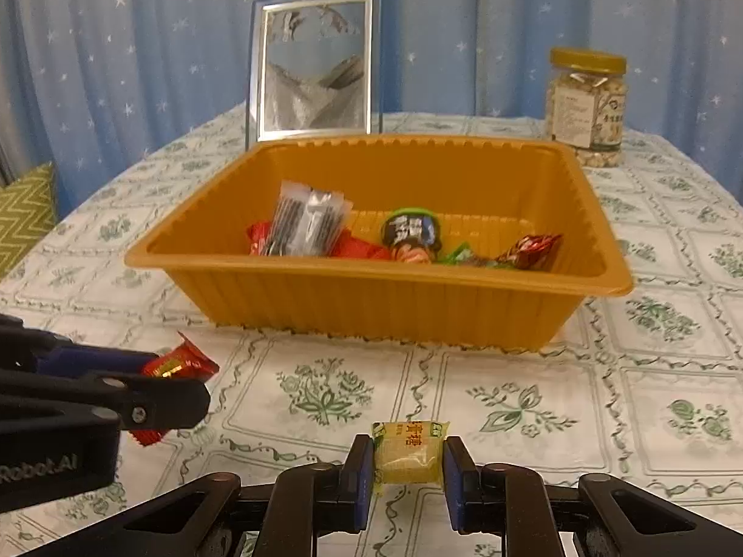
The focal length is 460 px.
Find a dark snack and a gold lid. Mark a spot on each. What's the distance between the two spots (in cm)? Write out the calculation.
Dark snack: pixel (410, 232), depth ≈ 31.6 cm
Gold lid: pixel (582, 59), depth ≈ 41.2 cm
Offset across the image ≈ 30.7 cm
Depth offset = 41.2 - 31.6 = 9.6 cm
Straight-line distance = √(offset across the image² + depth offset²) = √(30.7² + 9.6²) = 32.2 cm
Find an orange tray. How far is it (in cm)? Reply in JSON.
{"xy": [491, 191], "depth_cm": 35.8}
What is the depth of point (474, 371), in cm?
23.7
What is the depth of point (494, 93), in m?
0.68
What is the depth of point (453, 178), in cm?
35.8
